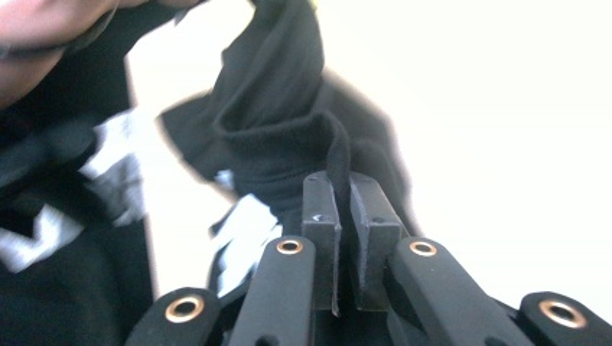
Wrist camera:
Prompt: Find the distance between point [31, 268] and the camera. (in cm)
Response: 36.0 cm.

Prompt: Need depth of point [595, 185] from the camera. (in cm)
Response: 18.3 cm.

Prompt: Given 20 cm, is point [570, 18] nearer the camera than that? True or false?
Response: False.

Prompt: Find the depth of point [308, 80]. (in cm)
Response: 19.5 cm.

